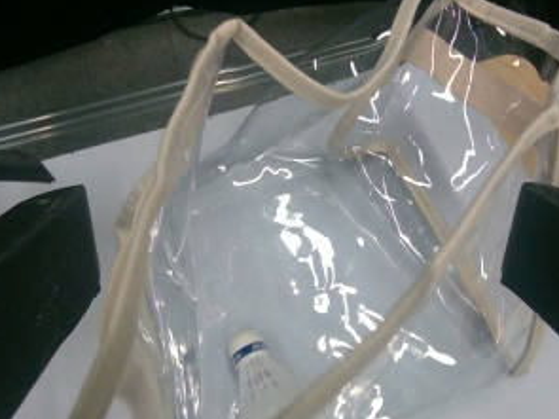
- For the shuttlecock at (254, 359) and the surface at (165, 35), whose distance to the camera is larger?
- The surface at (165, 35) is farther.
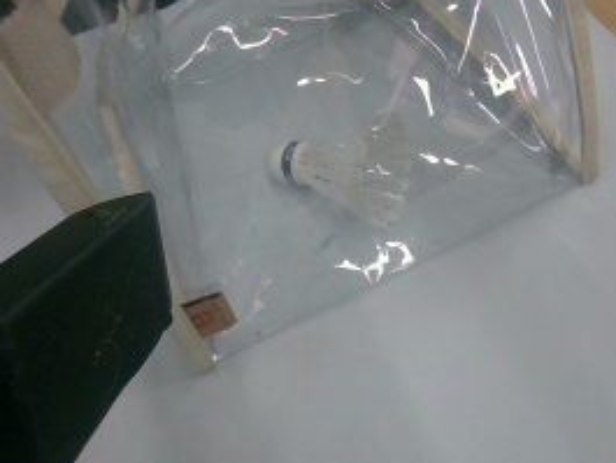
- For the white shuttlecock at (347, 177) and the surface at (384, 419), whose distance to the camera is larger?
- The white shuttlecock at (347, 177) is farther.
